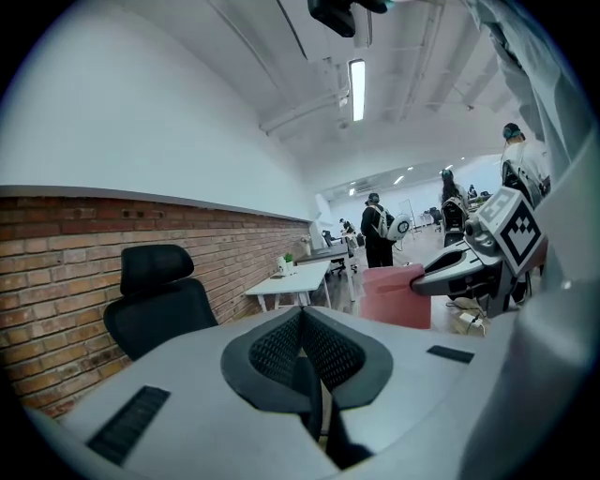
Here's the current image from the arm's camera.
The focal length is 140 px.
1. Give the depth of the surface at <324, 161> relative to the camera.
Roughly 311 centimetres.
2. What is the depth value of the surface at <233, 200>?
Roughly 107 centimetres.
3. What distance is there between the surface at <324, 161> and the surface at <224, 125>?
Roughly 254 centimetres.
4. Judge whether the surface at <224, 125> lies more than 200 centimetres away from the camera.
No.
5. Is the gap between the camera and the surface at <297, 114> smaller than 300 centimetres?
Yes.
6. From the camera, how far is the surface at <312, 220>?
Roughly 344 centimetres.
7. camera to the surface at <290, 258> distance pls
Roughly 171 centimetres.
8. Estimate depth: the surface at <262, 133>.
Roughly 186 centimetres.
